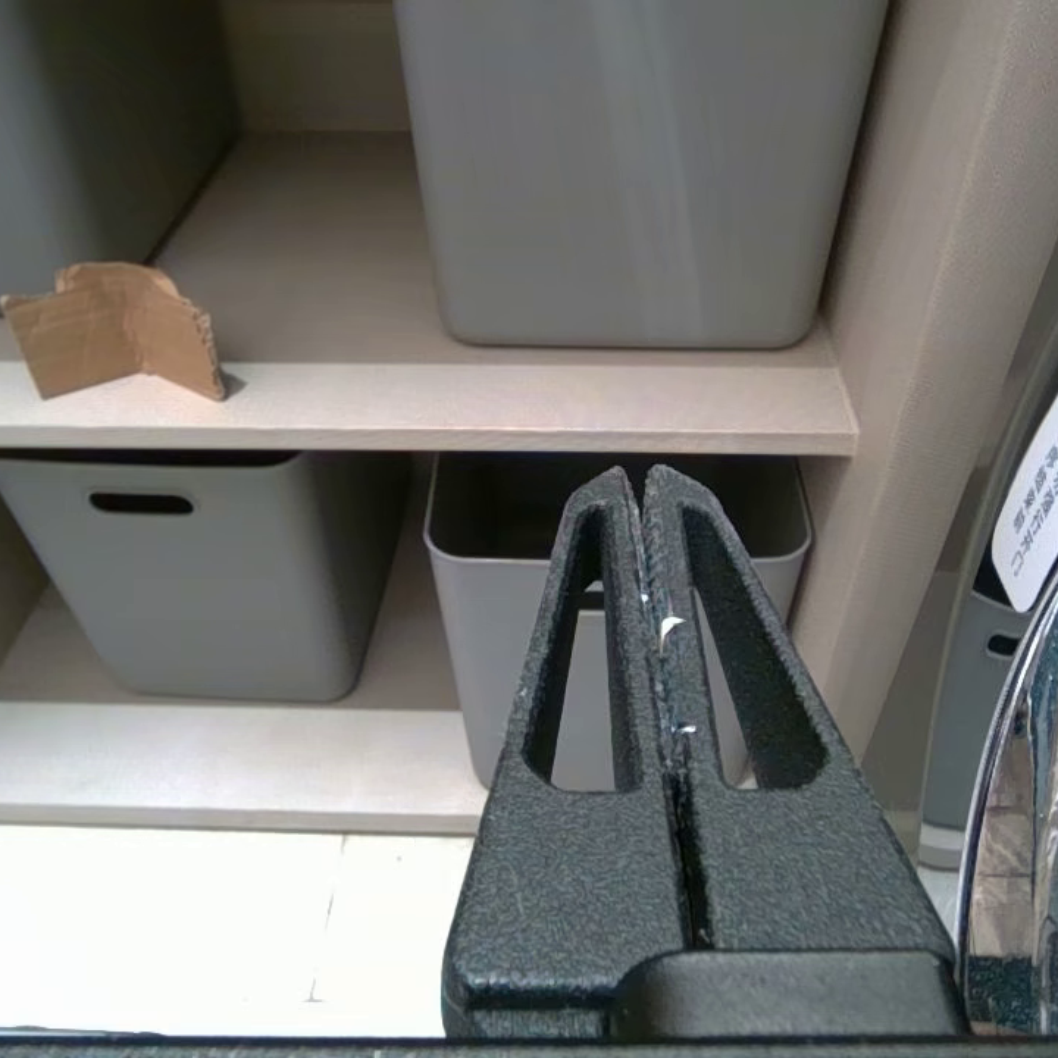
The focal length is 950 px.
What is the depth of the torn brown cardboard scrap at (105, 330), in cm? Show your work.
Physical size: about 11.3 cm
Edges: (12, 329), (210, 332)
Size in the image = sqrt((210 - 12)^2 + (332 - 329)^2) = 198 px
Depth = focal length * physical size / size in the image = 950 * 11.3 / 198 = 54.2 cm
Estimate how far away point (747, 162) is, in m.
0.488
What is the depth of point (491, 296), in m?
0.553
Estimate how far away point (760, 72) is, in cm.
45.6
